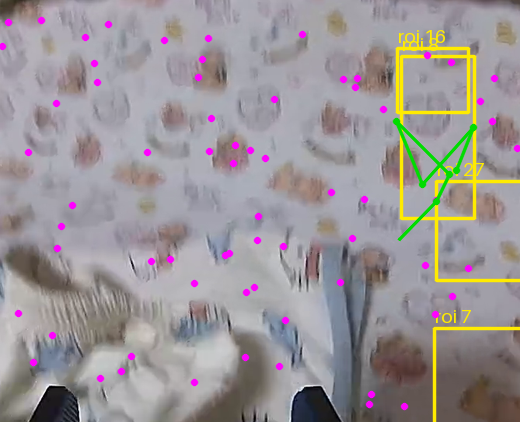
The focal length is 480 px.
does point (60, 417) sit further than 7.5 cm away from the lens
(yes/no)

Yes.

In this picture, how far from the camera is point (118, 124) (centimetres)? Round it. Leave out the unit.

40

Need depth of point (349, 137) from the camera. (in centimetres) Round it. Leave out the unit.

36

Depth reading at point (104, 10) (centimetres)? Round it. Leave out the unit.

38

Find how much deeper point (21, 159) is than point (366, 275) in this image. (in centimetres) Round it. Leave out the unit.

13

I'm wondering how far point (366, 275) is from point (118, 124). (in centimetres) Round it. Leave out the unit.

25

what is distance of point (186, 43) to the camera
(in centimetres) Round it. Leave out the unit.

38

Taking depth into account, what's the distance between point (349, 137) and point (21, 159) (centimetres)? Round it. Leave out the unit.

30

